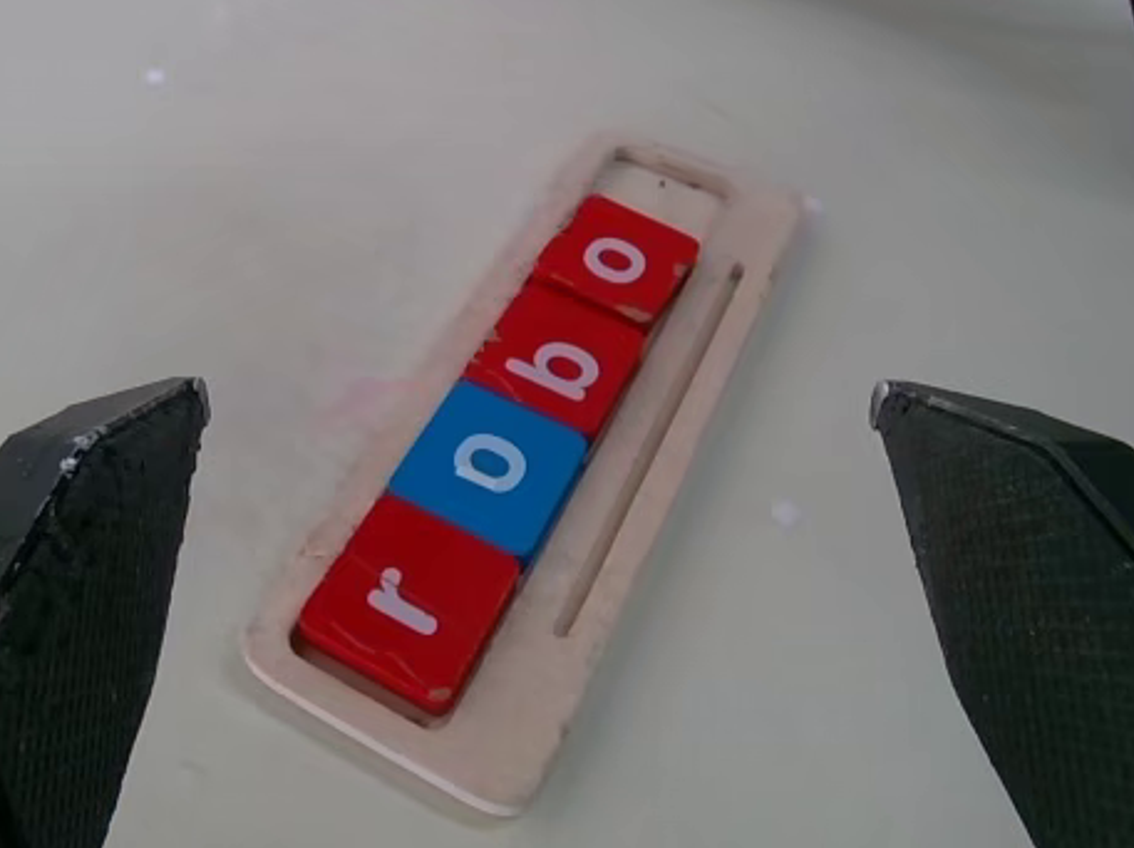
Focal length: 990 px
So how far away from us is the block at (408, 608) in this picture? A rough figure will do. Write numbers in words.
seven inches
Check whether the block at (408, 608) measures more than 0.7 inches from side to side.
yep
